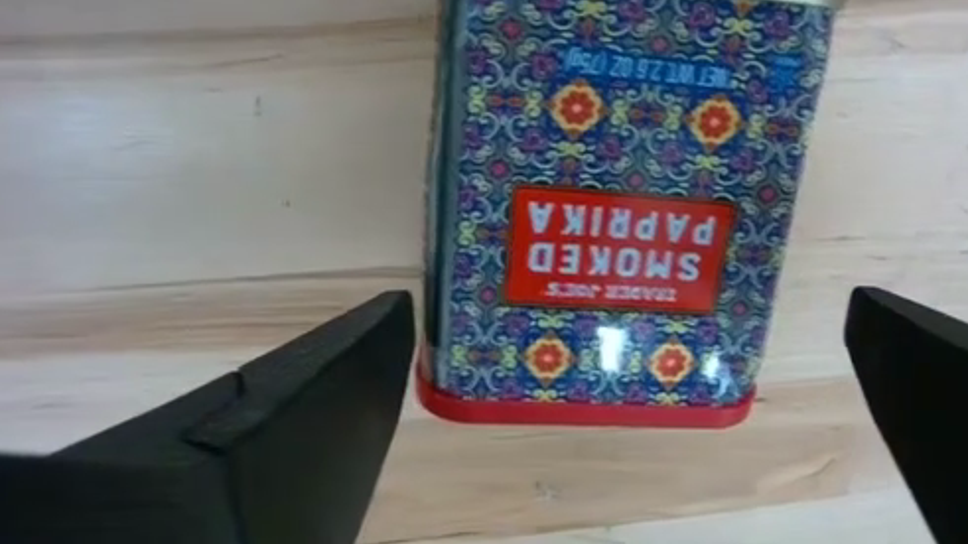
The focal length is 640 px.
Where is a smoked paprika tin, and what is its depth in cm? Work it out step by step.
Location: (618, 186)
Opposite edges: (429, 182), (793, 203)
Size in pixels = sqrt((793 - 429)^2 + (203 - 182)^2) = 365 px
Real size ≈ 6.6 cm
Depth = focal length * real size / size in pixels = 640 * 6.6 / 365 = 11.6 cm
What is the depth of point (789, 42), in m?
0.108
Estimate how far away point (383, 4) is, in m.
0.130
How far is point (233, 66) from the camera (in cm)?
13.1
